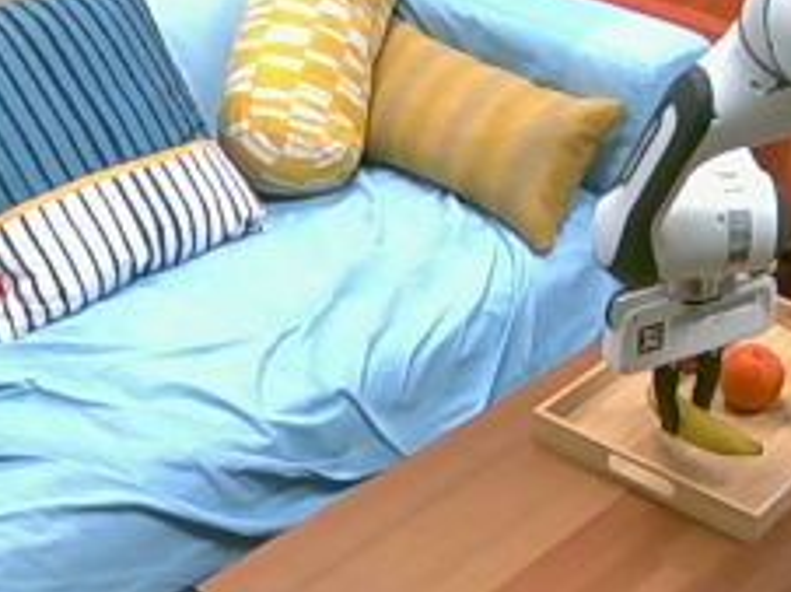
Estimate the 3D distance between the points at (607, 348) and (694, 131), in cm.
33.7
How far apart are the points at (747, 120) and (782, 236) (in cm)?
19.4
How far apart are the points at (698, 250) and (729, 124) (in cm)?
16.8
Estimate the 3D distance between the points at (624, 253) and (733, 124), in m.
0.181
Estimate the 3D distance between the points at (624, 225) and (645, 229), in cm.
2.8
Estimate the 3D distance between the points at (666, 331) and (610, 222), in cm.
19.2
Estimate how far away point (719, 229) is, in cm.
124.1
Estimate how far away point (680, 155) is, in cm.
113.4
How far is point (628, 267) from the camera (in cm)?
124.4
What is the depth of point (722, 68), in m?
1.094
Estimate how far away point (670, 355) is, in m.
1.420
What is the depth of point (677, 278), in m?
1.260
